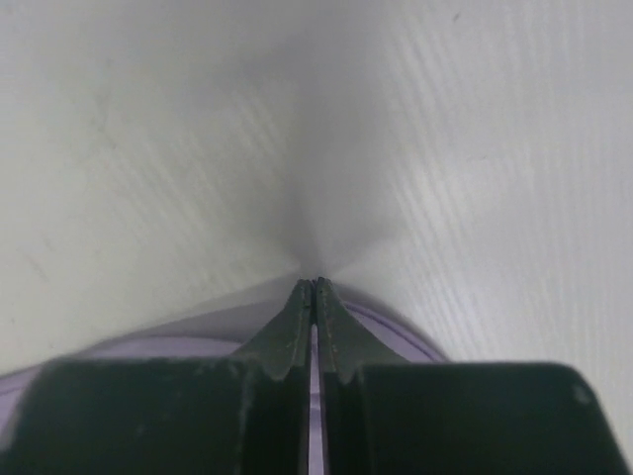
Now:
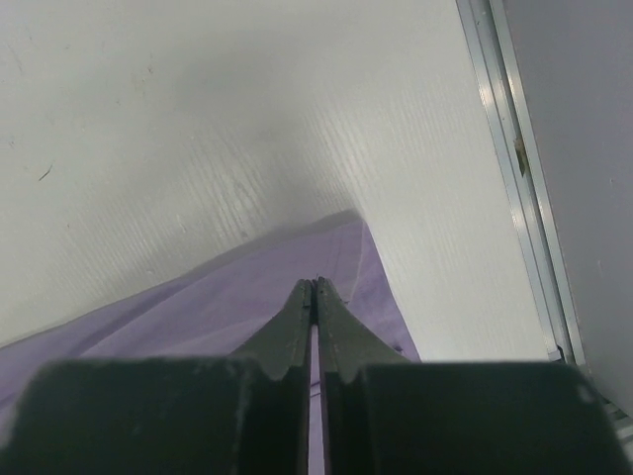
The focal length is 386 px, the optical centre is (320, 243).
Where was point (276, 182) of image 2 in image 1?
hidden
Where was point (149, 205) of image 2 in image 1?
hidden
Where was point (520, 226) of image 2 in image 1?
out of view
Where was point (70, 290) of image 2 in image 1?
hidden
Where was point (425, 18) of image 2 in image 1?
out of view
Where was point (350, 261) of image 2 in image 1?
hidden
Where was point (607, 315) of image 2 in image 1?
out of view
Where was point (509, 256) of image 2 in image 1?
out of view
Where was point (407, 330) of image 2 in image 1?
out of view
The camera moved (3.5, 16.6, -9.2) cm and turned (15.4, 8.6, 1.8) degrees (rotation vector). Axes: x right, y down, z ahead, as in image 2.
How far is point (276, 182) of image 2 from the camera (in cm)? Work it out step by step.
Same point in image 1: hidden, so can't triangulate
Depth ≈ 26.5 cm
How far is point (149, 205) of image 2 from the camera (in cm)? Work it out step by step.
Same point in image 1: hidden, so can't triangulate
Depth ≈ 26.1 cm
